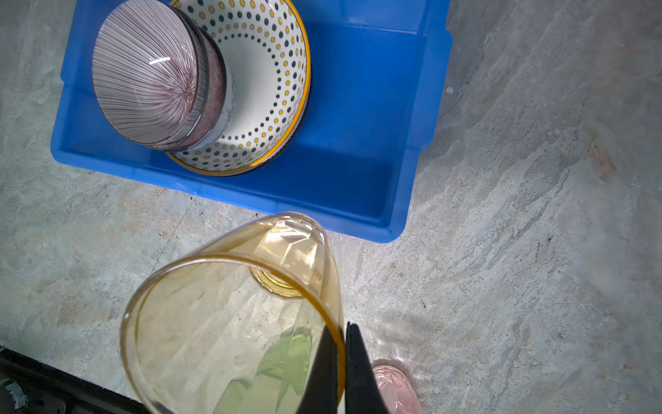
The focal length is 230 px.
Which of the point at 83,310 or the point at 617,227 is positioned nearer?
the point at 617,227

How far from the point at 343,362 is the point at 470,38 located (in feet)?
1.112

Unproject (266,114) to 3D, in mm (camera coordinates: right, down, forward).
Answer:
(-86, -97, 271)

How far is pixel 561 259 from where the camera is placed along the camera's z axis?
250 millimetres

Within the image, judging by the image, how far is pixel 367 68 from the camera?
0.937ft

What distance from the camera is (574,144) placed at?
0.830 ft

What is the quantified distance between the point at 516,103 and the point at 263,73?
291 mm

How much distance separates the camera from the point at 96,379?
33.1 centimetres

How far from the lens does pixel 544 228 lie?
25.4cm

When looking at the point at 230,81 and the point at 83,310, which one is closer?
the point at 230,81

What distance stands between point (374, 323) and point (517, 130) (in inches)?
10.34

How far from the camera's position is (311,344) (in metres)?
0.132

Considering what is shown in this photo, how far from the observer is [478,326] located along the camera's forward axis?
10.22 inches

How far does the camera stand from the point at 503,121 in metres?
0.265

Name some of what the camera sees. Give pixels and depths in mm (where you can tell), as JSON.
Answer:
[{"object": "orange cup", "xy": [233, 323]}, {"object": "green cup", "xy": [283, 365]}, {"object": "pink cup", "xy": [394, 389], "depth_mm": 270}, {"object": "dotted bowl", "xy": [264, 89], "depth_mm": 272}, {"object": "striped bowl", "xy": [143, 71], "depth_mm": 235}]

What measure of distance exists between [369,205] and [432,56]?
0.150 meters

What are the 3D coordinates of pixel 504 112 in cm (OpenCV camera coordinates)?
(18.6, -9.7, 26.5)

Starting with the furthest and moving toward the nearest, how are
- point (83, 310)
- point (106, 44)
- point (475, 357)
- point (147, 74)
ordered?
point (83, 310) → point (475, 357) → point (147, 74) → point (106, 44)
